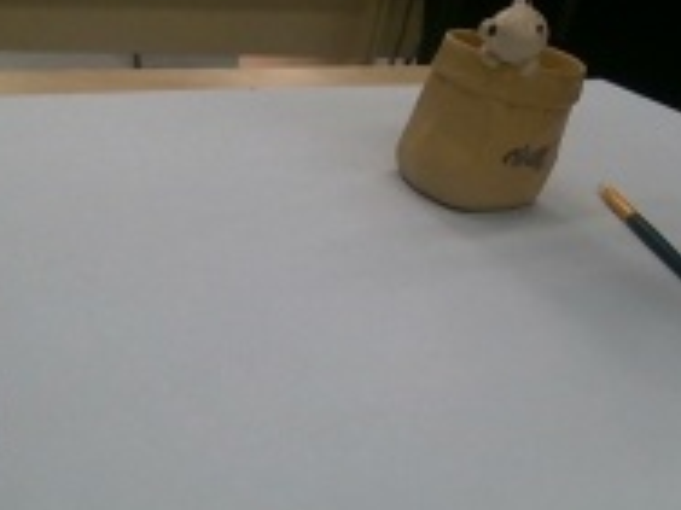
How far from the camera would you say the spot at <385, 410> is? ~25.5 centimetres.
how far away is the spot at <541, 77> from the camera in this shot ~38.5 centimetres.
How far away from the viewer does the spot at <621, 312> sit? ~35.2 centimetres.
